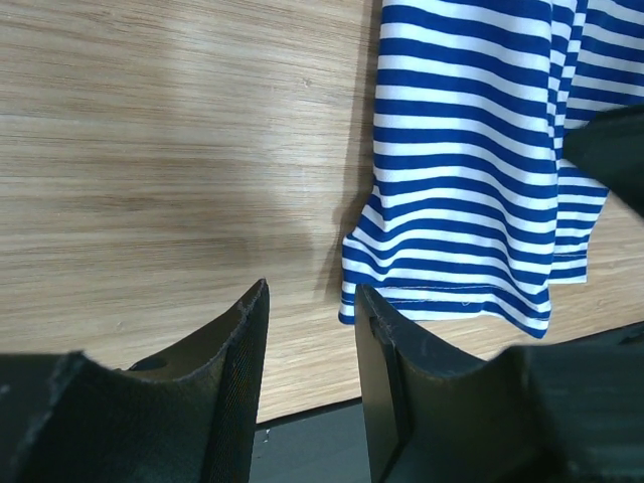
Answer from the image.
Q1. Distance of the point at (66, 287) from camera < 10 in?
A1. yes

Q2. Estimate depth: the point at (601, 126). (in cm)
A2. 15.9 cm or so.

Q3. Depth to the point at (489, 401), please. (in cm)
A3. Around 4.3 cm.

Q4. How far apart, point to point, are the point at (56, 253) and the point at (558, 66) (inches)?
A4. They're about 7.6 in apart.

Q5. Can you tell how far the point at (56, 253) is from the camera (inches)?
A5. Roughly 4.9 in.

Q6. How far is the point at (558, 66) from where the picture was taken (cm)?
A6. About 15.2 cm from the camera.

